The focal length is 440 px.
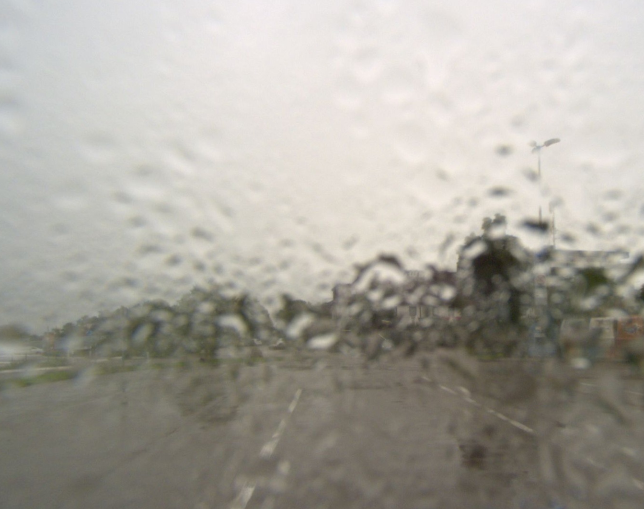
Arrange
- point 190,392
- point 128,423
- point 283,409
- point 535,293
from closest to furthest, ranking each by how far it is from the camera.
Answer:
1. point 128,423
2. point 283,409
3. point 190,392
4. point 535,293

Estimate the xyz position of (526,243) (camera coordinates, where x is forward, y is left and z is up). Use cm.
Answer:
(1963, -971, 63)

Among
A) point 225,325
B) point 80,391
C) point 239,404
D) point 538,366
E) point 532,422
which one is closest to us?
point 532,422

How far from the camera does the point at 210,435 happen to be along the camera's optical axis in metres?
7.17

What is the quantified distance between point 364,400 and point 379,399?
16.9 inches

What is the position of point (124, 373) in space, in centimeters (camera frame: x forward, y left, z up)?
(1917, 791, -498)

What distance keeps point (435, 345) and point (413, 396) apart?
119ft

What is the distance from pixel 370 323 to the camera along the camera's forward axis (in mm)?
50866

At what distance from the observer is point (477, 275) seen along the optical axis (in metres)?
22.4

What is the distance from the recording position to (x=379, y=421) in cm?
735

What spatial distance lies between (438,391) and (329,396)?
284 centimetres

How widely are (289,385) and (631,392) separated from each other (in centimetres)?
951

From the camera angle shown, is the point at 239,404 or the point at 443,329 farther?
the point at 443,329

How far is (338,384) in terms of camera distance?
1297cm

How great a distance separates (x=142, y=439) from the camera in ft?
23.4

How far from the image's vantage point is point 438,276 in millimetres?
72903

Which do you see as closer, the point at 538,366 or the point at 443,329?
the point at 538,366

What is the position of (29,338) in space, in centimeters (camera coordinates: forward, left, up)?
(4370, 2537, -786)

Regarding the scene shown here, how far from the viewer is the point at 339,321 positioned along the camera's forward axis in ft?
204

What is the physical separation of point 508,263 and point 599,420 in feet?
52.2

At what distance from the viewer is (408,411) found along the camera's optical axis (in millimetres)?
8034

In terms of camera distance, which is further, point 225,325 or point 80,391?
point 225,325

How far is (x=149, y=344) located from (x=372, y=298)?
1056 inches
